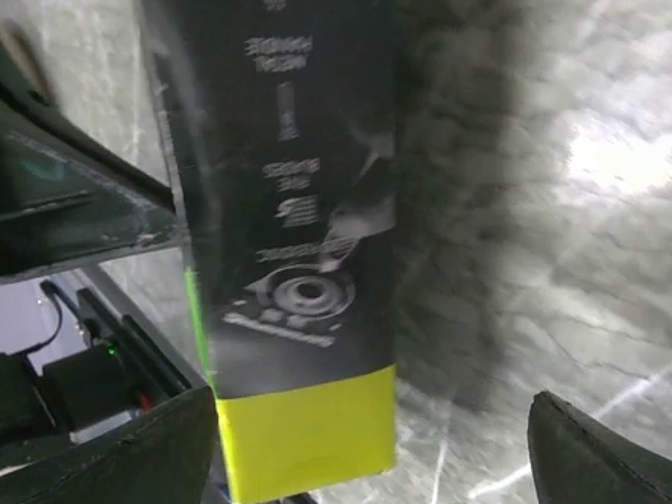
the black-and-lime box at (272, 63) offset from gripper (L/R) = left by 0.8in
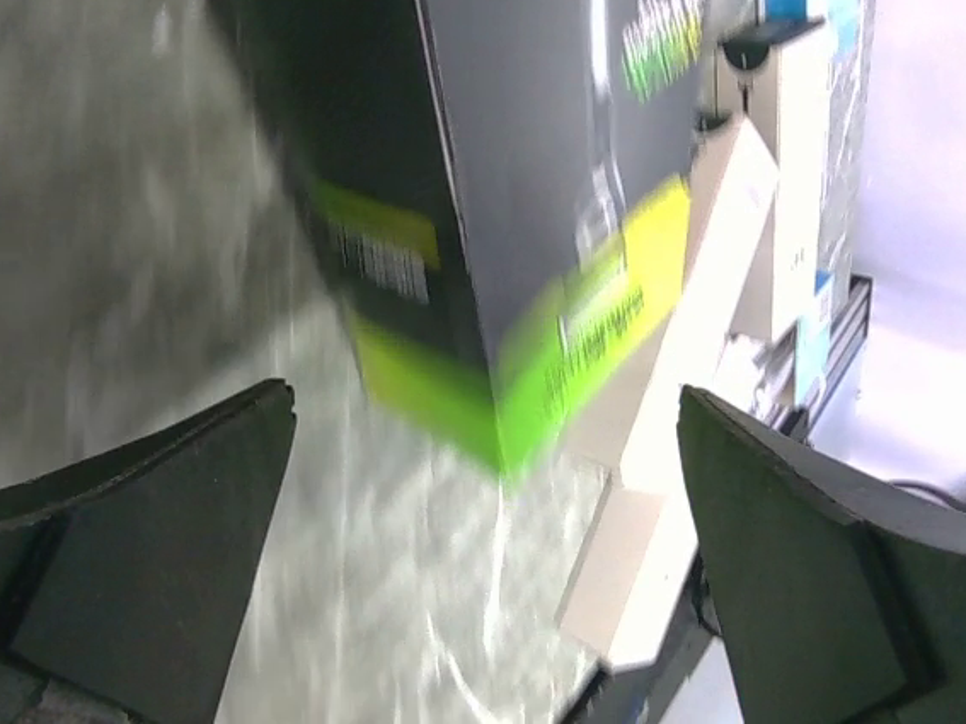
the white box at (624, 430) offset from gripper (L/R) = right by 2.1in
